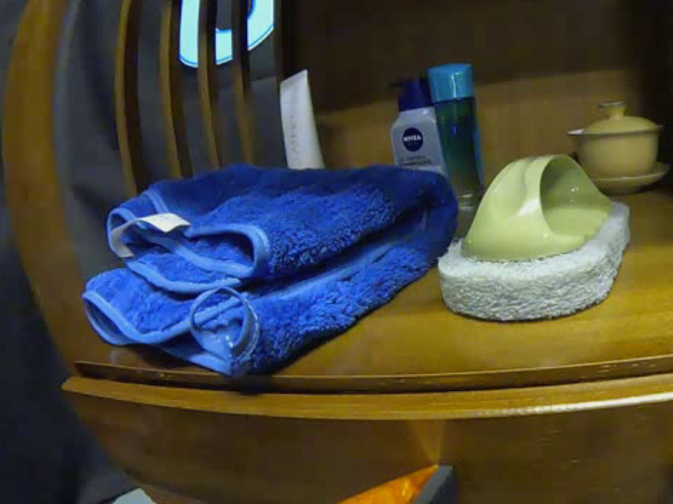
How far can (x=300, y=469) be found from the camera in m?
0.152

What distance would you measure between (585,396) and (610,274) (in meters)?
0.074

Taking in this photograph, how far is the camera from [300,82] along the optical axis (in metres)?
0.411

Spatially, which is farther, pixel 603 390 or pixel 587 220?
pixel 587 220

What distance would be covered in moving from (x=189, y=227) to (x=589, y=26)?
0.399 meters

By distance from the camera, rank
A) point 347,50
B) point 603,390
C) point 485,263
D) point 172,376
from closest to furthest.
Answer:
1. point 603,390
2. point 485,263
3. point 172,376
4. point 347,50

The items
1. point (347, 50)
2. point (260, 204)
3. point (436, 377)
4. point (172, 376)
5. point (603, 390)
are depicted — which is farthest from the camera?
point (347, 50)

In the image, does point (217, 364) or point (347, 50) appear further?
point (347, 50)

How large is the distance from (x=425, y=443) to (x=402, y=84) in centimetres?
37.9

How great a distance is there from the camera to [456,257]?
0.187 m

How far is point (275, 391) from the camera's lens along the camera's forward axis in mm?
169

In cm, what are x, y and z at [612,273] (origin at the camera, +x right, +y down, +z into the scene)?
(10.5, 0.9, 15.7)

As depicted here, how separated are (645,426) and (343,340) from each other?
0.118 m

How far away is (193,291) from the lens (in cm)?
19.8

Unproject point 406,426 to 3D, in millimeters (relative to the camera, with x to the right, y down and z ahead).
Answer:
(17, 57, 127)

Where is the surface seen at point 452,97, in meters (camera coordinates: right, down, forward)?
(0.084, -0.144, 0.357)

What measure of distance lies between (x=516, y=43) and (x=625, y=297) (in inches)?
14.19

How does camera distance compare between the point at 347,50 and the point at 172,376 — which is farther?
the point at 347,50

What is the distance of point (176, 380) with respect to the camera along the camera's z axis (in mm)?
195

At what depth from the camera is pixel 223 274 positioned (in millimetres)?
202

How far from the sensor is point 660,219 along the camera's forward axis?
0.229 meters

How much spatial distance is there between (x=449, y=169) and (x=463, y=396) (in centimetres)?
30.2

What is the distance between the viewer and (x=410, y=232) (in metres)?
0.253
